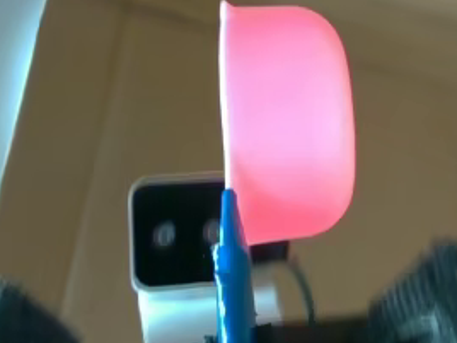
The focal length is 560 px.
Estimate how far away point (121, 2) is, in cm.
88.1
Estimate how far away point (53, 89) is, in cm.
86.1
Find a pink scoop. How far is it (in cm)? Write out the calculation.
Pixel: (285, 87)
Opposite edges: (279, 7), (295, 238)
Size in pixels = √((295 - 279)² + (238 - 7)²) = 232 px
Actual size ≈ 5.6 cm
Distance from the camera = focal length · actual size / size in pixels = 560 · 5.6 / 232 = 13.5 cm
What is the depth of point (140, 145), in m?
0.86
